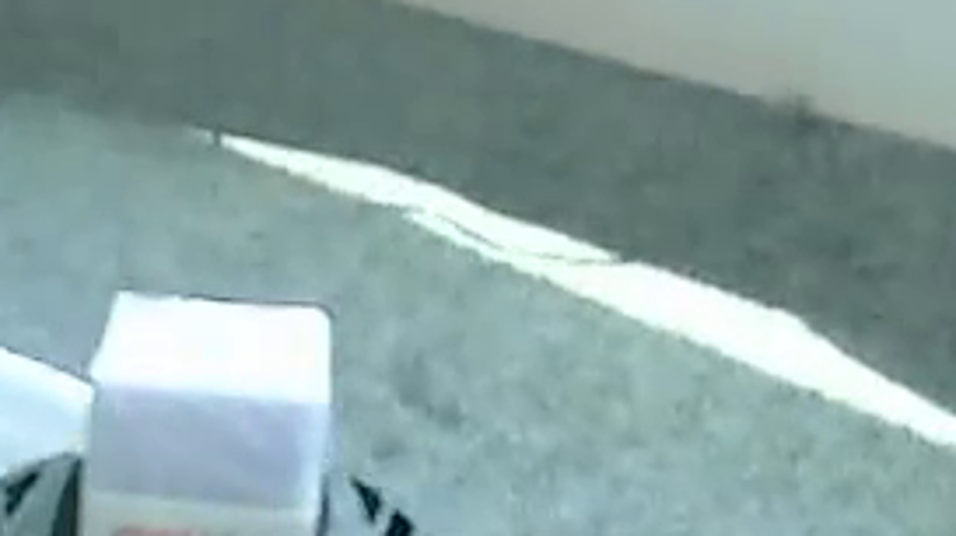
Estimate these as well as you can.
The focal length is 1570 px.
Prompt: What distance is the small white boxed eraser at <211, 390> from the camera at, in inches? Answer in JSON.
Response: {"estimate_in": 4.6}

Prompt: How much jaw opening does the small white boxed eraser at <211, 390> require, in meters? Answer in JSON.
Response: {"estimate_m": 0.017}

